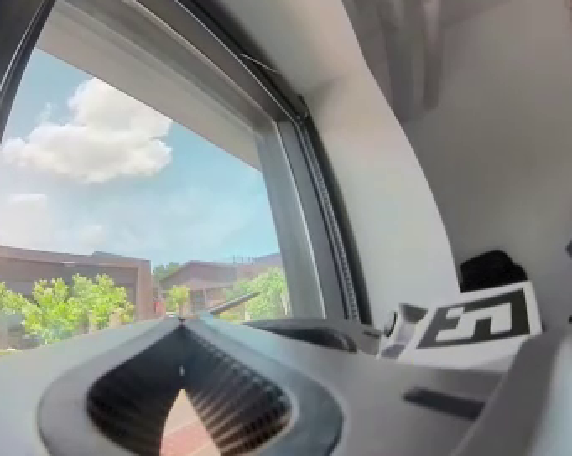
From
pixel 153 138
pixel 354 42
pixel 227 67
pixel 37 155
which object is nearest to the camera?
pixel 37 155

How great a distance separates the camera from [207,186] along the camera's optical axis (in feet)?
1.843

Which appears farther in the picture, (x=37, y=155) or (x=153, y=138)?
(x=153, y=138)

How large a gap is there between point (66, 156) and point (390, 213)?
31.97 inches

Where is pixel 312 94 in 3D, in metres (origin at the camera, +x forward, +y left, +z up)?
(0.895, -0.124, 0.479)

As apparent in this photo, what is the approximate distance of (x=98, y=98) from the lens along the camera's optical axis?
0.313 meters

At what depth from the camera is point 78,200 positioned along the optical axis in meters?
0.285

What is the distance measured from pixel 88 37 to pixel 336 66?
76.3 cm

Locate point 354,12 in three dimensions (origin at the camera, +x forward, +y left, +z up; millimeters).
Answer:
(604, -245, 577)

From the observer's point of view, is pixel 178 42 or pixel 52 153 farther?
pixel 178 42

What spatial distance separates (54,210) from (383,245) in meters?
0.803

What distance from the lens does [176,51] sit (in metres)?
0.455

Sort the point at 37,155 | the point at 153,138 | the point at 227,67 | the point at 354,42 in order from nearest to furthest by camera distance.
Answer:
the point at 37,155 < the point at 153,138 < the point at 227,67 < the point at 354,42

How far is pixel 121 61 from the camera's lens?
1.153 feet

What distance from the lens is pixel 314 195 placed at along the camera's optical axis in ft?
2.659

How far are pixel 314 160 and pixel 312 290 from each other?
0.399m

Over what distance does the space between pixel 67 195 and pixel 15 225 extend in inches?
3.62

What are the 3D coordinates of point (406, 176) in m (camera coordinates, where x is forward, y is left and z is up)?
(0.771, -0.361, 0.140)

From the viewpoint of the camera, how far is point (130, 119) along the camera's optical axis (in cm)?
37.8

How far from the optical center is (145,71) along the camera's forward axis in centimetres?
40.5

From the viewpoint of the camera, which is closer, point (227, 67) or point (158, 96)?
point (158, 96)

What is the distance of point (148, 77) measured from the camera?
16.33 inches

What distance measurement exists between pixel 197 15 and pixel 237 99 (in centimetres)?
32.7
